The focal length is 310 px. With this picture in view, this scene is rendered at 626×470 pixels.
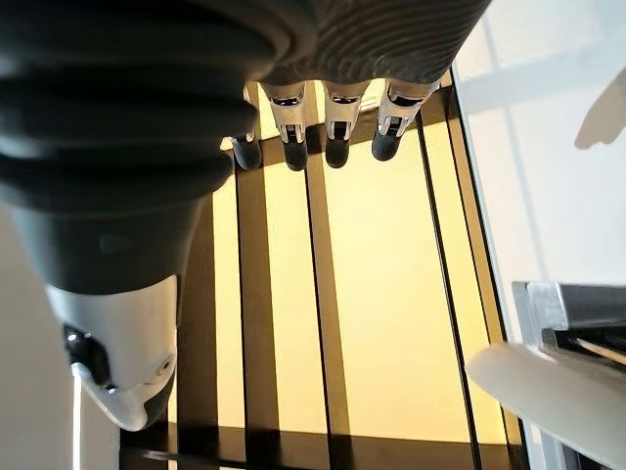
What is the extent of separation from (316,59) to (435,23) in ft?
0.09

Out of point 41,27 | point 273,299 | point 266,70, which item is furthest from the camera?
point 273,299

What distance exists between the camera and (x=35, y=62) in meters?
0.04

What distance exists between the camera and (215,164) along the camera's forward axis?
6.6cm

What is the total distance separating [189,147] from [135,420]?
76 mm

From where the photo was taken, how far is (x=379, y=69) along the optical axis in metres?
0.08

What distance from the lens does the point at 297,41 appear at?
62 mm

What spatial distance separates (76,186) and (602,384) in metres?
0.21

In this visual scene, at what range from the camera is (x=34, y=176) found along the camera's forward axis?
53 millimetres

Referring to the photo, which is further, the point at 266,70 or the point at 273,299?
the point at 273,299

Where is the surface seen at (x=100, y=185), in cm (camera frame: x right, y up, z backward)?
(-3.5, 1.1, -5.5)

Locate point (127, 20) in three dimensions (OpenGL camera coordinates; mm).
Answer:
(-24, 33, -44)

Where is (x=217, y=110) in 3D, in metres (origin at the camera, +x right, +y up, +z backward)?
(-0.016, 0.027, -0.060)

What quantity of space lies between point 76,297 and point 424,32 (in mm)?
96

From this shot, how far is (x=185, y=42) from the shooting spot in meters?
0.05

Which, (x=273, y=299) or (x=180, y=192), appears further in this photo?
(x=273, y=299)

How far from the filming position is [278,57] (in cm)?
6.2

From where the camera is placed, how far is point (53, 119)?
0.158 ft

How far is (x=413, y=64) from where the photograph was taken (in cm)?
8.0

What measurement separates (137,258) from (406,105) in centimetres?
11.3

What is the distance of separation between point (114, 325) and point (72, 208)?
0.03 metres

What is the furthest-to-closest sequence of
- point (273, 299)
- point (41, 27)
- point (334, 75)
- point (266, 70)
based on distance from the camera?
point (273, 299) → point (334, 75) → point (266, 70) → point (41, 27)

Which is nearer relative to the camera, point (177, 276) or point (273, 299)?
point (177, 276)
